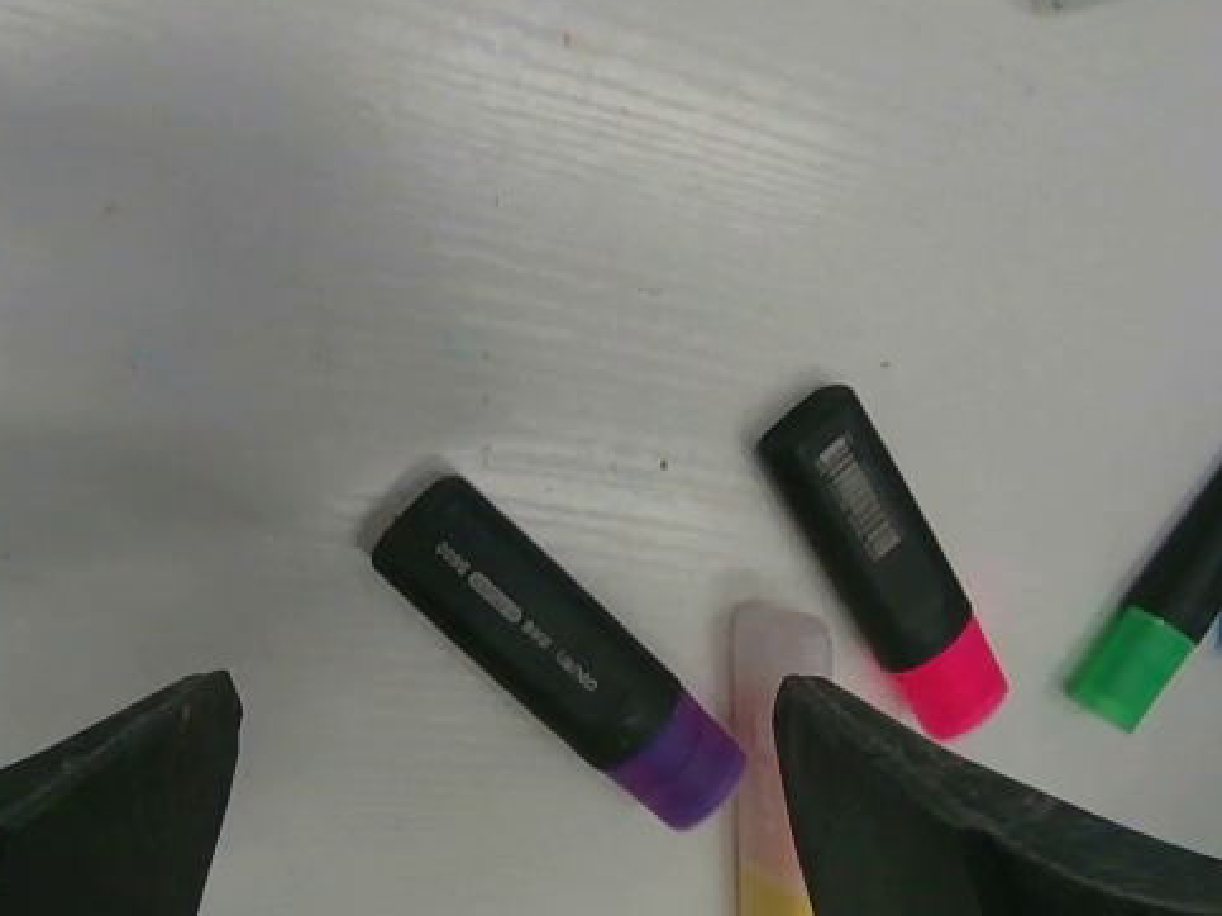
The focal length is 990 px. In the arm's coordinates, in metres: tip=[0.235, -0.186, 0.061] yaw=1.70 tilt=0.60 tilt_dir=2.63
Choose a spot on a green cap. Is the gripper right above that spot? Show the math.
Green cap: pixel (1139, 654)
Going straight down, the gripper lands at: (426, 587)
Gap right in the picture ≈ 0.205 m
Gap up in the picture ≈ -0.057 m
Picture right, in the arm's axes = (cos(yaw), sin(yaw)) = (cos(1.70), sin(1.70)) = (-0.129, 0.992)
Picture up, in the arm's axes = (-sin(yaw), cos(yaw)) = (-0.992, -0.129)
Move = gap right × picture right + gap up × picture up = 0.205 × (-0.129, 0.992) + (-0.057) × (-0.992, -0.129) = (0.030, 0.211) m
Goal = tip + move = (0.235, -0.186) + (0.030, 0.211) = (0.265, 0.025) m
Distance to move = √(0.030² + 0.211²) = 0.213 m
Lined up (within 0.02 m)? 0.213 ≥ 0.02, so no
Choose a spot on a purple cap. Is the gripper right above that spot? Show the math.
Purple cap: pixel (684, 773)
Going straight down, the gripper lands at: (426, 587)
Gap right in the picture ≈ 0.056 m
Gap up in the picture ≈ -0.055 m
Picture right, in the arm's axes = (cos(yaw), sin(yaw)) = (cos(1.70), sin(1.70)) = (-0.129, 0.992)
Picture up, in the arm's axes = (-sin(yaw), cos(yaw)) = (-0.992, -0.129)
Move = gap right × picture right + gap up × picture up = 0.056 × (-0.129, 0.992) + (-0.055) × (-0.992, -0.129) = (0.047, 0.063) m
Goal = tip + move = (0.235, -0.186) + (0.047, 0.063) = (0.282, -0.123) m
Distance to move = √(0.047² + 0.063²) = 0.079 m
Lined up (within 0.02 m)? 0.079 ≥ 0.02, so no
